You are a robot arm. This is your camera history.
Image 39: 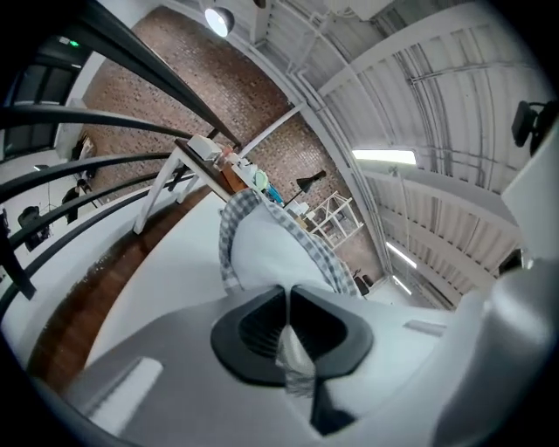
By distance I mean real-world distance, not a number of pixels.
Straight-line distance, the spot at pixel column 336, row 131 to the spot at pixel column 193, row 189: 2.85 meters.
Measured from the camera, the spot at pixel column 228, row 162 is 0.77 meters away.
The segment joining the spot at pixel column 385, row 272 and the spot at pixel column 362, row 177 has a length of 4.84 meters.
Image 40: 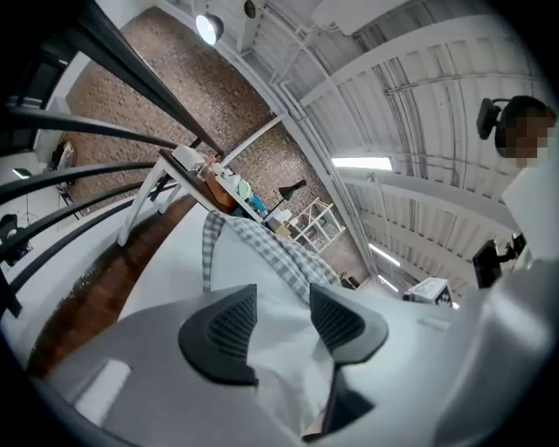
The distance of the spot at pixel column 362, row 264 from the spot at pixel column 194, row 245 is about 6.76 meters.
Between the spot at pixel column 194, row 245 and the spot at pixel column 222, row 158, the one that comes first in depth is the spot at pixel column 194, row 245.
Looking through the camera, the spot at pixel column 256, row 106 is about 2.25 meters away.
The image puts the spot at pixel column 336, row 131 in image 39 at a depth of 2.30 meters.
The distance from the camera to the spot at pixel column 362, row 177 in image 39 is 2.74 meters.
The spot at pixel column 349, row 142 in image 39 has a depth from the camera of 2.68 meters.
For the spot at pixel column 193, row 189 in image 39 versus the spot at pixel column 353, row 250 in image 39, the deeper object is the spot at pixel column 353, row 250 in image 39.
